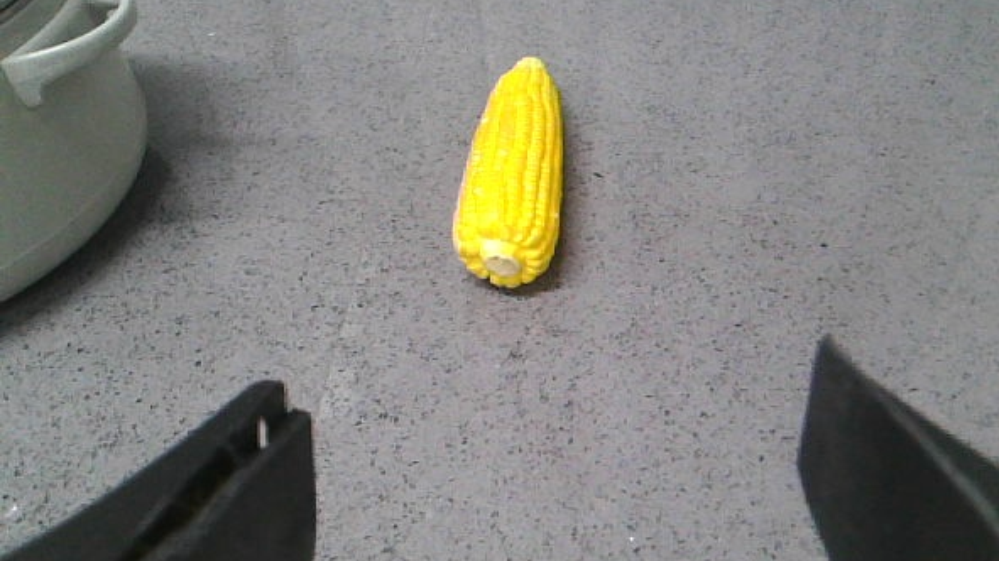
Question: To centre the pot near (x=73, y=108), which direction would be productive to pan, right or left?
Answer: left

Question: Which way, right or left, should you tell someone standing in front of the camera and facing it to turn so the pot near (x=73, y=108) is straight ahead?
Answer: right

